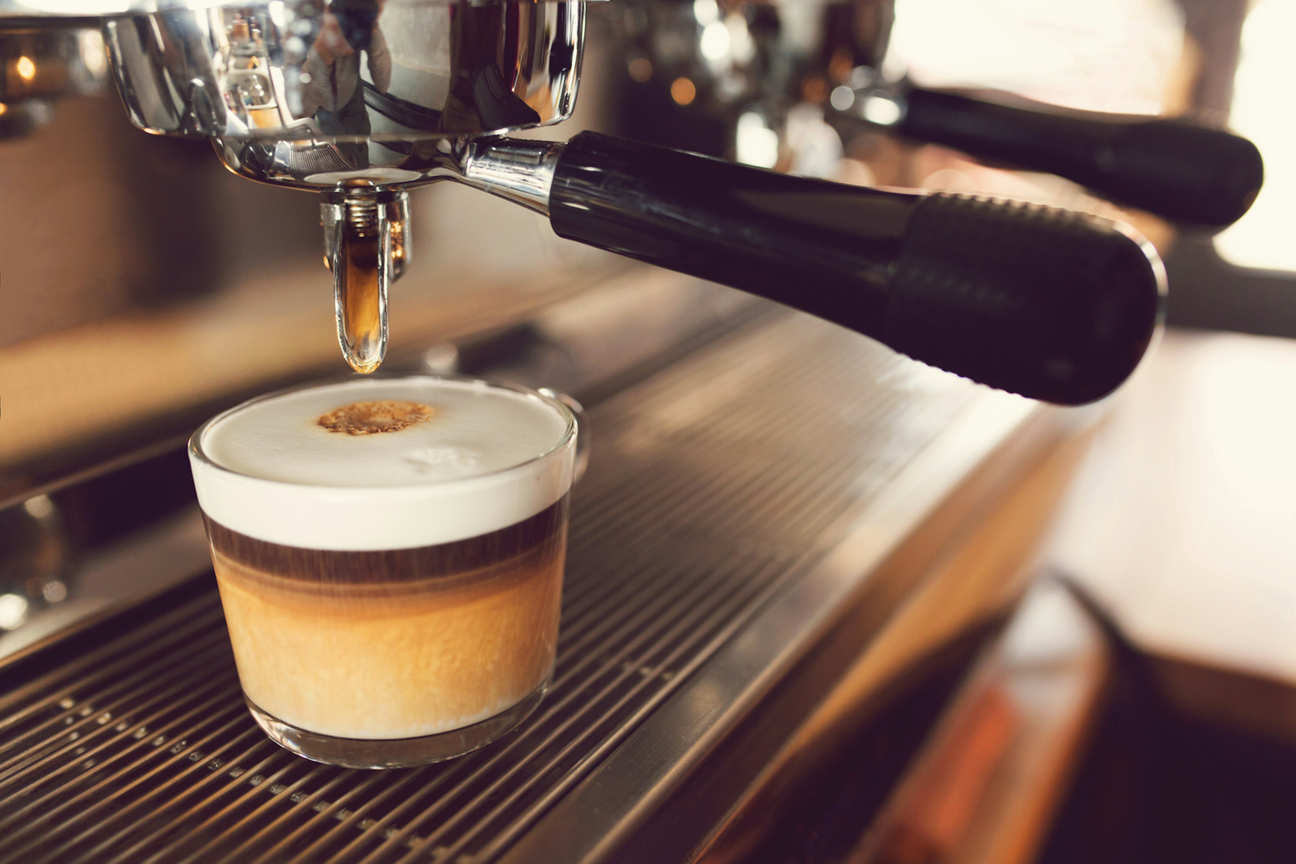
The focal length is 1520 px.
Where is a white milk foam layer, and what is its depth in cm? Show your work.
Location: (384, 470)
Edges: (194, 478), (573, 455)
Size in the image = sqrt((573 - 194)**2 + (478 - 455)**2) = 380 px
Real size ~ 7.9 cm
Depth = focal length * real size / size in the image = 1520 * 7.9 / 380 = 31.6 cm
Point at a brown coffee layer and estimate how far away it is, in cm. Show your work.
Location: (389, 557)
Edges: (218, 552), (558, 534)
Size in the image = sqrt((558 - 218)**2 + (552 - 534)**2) = 340 px
Real size ~ 7.0 cm
Depth = focal length * real size / size in the image = 1520 * 7.0 / 340 = 31.3 cm
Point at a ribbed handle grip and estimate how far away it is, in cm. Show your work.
Location: (882, 262)
Edges: (555, 179), (1151, 329)
Size in the image = sqrt((1151 - 555)**2 + (329 - 179)**2) = 615 px
Real size ~ 12.0 cm
Depth = focal length * real size / size in the image = 1520 * 12.0 / 615 = 29.7 cm
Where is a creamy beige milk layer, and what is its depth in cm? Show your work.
Location: (394, 646)
Edges: (236, 654), (555, 636)
Size in the image = sqrt((555 - 236)**2 + (654 - 636)**2) = 320 px
Real size ~ 6.8 cm
Depth = focal length * real size / size in the image = 1520 * 6.8 / 320 = 32.3 cm
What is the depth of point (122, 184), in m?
0.397
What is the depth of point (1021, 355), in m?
0.281
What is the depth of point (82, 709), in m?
0.355
